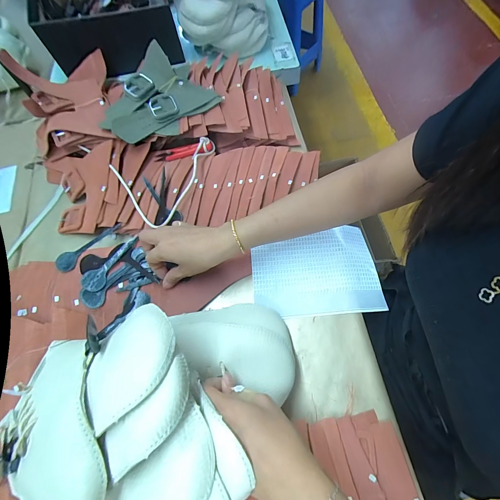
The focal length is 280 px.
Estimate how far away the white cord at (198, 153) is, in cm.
46.9
